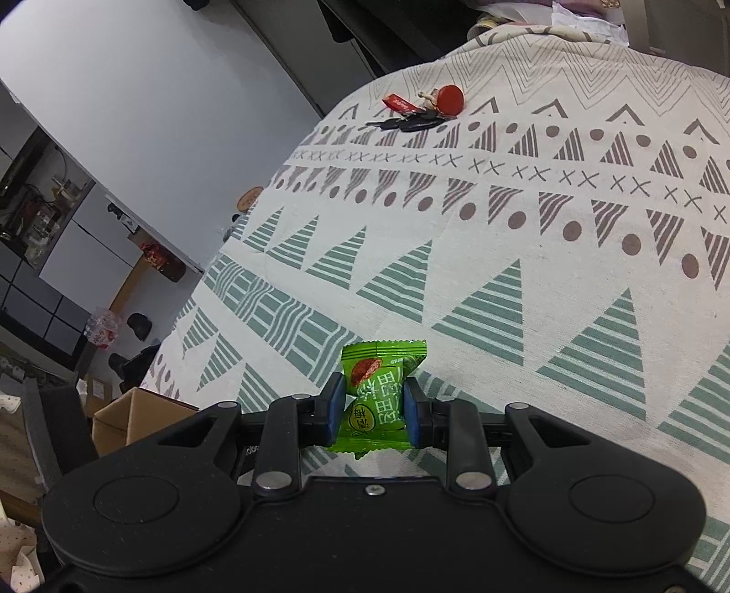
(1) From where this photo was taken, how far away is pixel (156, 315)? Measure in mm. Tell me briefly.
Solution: The depth is 1595 millimeters.
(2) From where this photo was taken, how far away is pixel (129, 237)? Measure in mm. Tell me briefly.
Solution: The depth is 1706 millimeters.
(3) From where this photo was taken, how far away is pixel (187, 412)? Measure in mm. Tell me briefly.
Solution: The depth is 268 millimeters.
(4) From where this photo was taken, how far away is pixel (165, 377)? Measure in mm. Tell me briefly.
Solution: The depth is 397 millimeters.
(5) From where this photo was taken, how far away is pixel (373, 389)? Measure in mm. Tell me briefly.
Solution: The depth is 130 millimeters.
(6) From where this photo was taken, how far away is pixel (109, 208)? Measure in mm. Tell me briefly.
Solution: The depth is 1200 millimeters.
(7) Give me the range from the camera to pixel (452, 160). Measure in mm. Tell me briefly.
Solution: 317 millimeters or so.
